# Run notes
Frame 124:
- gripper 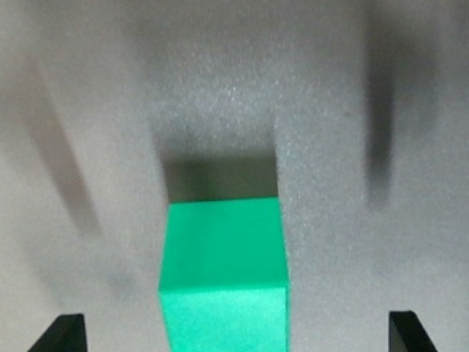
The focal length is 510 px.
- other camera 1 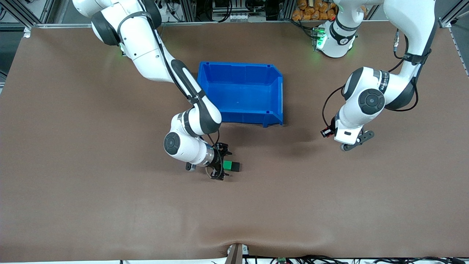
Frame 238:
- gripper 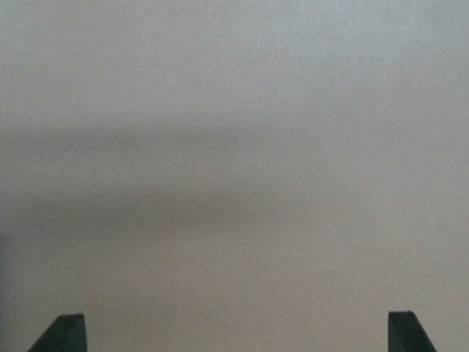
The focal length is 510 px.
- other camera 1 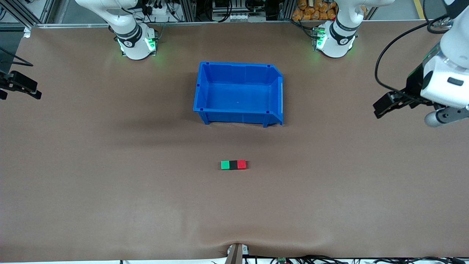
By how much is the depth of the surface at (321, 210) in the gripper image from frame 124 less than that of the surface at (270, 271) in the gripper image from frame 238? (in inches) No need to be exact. 19
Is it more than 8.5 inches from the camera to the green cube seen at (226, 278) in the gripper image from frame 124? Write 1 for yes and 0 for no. 0
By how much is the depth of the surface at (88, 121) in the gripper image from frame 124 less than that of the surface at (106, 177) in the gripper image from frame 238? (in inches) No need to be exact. 19
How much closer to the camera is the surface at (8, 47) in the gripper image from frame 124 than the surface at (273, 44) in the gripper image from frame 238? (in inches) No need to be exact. 18
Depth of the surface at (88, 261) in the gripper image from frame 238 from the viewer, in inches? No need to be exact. 26
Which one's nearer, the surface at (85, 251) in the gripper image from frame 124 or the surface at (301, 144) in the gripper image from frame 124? surface at (301, 144) in the gripper image from frame 124
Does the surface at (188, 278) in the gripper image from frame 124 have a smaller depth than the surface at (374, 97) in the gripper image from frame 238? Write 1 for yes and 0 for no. 1
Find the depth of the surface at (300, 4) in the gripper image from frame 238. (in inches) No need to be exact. 23
